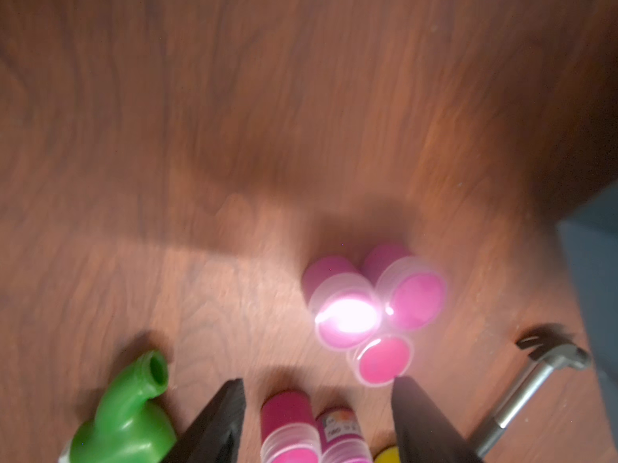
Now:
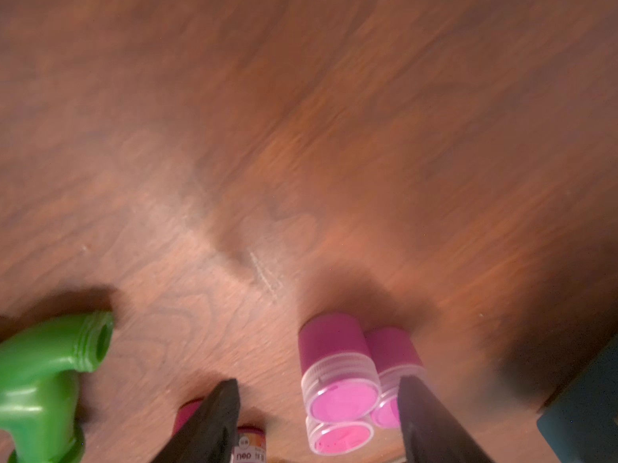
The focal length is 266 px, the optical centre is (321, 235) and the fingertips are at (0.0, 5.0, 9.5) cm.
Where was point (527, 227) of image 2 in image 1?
[424, 81]
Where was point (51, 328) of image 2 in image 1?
[120, 377]
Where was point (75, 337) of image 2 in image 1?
[135, 374]
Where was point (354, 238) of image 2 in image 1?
[282, 190]
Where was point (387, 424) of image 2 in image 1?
[418, 324]
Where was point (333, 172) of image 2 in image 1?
[226, 151]
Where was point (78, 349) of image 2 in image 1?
[141, 382]
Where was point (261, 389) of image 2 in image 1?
[313, 365]
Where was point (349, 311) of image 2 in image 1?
[330, 252]
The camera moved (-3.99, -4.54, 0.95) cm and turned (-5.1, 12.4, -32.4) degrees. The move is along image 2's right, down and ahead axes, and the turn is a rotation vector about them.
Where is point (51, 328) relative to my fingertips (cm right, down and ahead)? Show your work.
Match in image 1: (120, 377)
Lens distortion: small
With the camera's turn undone = (120, 377) rotated by (5.1, -12.4, 32.4) degrees = (-35, 206)
Disparity in y = 206 - 328 = -122 px
Pixels from centre = 206 - 235 = -29 px
Depth = (focal length × move down - pixels from centre × move ahead) / disparity = (266 × (-4.54) - (-29) × 0.95) / (-122) = (-1207.64 - (-27.55)) / (-122) = -1180.09 / (-122) = 9.7 cm
Right of the camera ≈ -9.8 cm
Down from the camera ≈ 3.2 cm
Offset = (right, down, depth) - fingertips = (-9.8, 3.2, 9.7) - (0.0, 5.0, 9.5) = (-9.8, -1.8, 0.2) cm
If I closed now, would that point be between the fingertips? no
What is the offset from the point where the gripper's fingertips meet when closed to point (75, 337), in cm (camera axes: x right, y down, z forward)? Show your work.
Match in image 1: (135, 374)
Lens distortion: small
With the camera's turn undone = (135, 374) rotated by (5.1, -12.4, 32.4) degrees = (-12, 213)
Disparity in y = 213 - 337 = -124 px
Pixels from centre = 213 - 235 = -22 px
Depth = (focal length × move down - pixels from centre × move ahead) / disparity = (266 × (-4.54) - (-22) × 0.95) / (-124) = (-1207.64 - (-20.9)) / (-124) = -1186.74 / (-124) = 9.6 cm
Right of the camera ≈ -8.9 cm
Down from the camera ≈ 3.4 cm
Offset = (right, down, depth) - fingertips = (-8.9, 3.4, 9.6) - (0.0, 5.0, 9.5) = (-8.9, -1.6, 0.1) cm
If I closed now, would that point be between the fingertips? no
